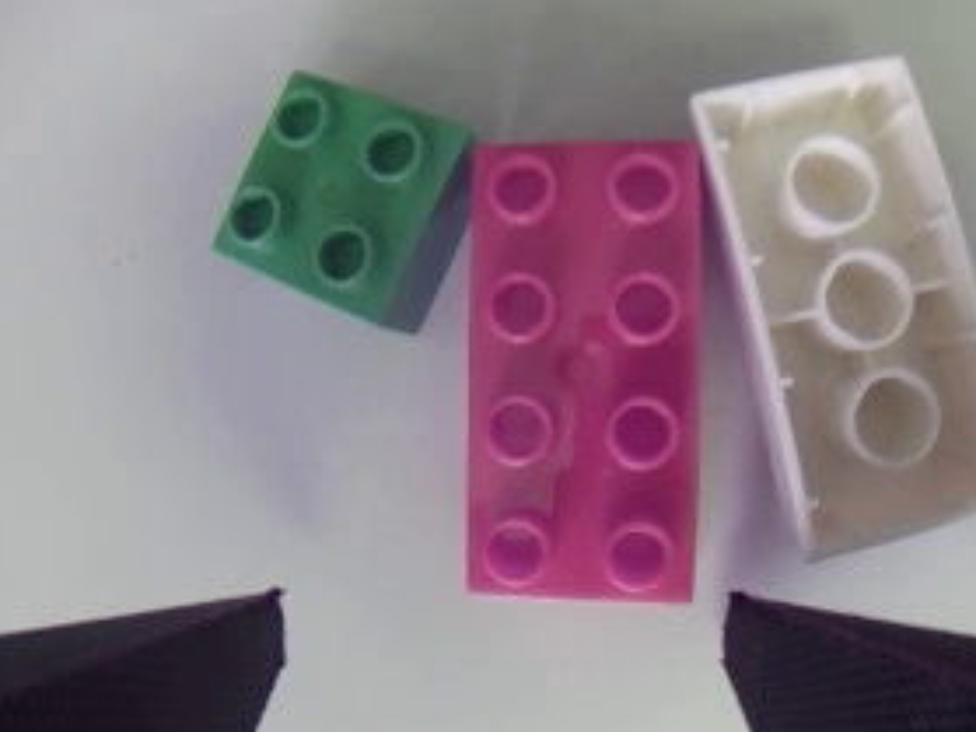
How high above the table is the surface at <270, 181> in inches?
0.7
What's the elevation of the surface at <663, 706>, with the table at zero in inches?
0.0
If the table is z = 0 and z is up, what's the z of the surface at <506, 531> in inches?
0.9
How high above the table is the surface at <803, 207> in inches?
0.8
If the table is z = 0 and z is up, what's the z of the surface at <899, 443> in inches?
0.8
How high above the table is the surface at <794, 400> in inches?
0.8
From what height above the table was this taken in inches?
4.9
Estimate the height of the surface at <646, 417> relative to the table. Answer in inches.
0.8
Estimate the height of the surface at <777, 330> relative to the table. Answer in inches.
0.8
